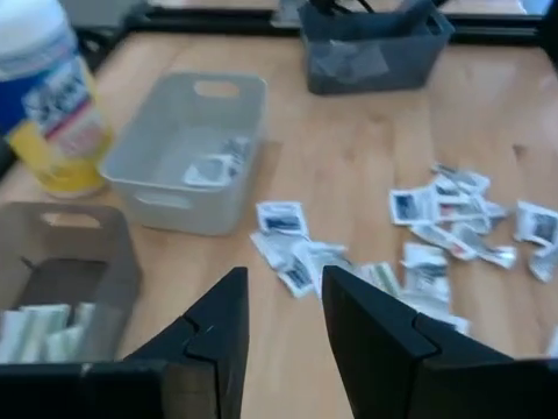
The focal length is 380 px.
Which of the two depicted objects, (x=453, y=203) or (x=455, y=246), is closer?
(x=455, y=246)

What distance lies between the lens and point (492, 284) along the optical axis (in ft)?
1.189

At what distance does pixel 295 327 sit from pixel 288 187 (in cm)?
17.1

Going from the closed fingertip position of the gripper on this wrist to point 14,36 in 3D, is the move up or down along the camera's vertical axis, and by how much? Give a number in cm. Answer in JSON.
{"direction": "up", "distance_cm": 16.5}

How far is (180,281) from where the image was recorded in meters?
0.365

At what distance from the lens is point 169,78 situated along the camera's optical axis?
464 millimetres

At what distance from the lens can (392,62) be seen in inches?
20.82

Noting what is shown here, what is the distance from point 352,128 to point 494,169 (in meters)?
0.174

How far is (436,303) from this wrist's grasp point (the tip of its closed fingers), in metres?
0.279

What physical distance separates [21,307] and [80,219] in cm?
10.2

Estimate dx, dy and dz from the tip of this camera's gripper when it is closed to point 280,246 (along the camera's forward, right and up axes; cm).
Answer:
(27.8, 0.0, -1.8)

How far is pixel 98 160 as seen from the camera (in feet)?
1.357

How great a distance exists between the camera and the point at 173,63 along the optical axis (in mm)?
633

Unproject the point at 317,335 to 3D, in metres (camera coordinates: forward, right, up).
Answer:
(0.330, 0.033, -0.110)

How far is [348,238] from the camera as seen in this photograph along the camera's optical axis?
39.8cm

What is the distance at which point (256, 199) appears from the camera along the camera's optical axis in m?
0.433

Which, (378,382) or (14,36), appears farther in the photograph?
(14,36)

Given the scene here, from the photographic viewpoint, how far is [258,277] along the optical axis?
0.368m

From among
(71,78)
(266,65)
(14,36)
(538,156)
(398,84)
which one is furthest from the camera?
(266,65)

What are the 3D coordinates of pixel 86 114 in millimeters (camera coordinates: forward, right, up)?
(380, -203, 100)

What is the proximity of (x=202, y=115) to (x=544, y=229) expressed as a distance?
1.345 feet

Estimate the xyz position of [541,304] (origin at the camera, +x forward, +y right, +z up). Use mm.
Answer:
(350, 231, -84)

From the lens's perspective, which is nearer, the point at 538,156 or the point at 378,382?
the point at 378,382

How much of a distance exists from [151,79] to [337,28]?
12.44 inches

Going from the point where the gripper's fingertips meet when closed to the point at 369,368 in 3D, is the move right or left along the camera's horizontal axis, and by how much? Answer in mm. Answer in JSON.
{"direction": "right", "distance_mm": 17}

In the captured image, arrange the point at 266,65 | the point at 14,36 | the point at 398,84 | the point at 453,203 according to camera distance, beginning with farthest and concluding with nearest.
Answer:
the point at 266,65
the point at 398,84
the point at 453,203
the point at 14,36

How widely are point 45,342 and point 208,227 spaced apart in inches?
7.07
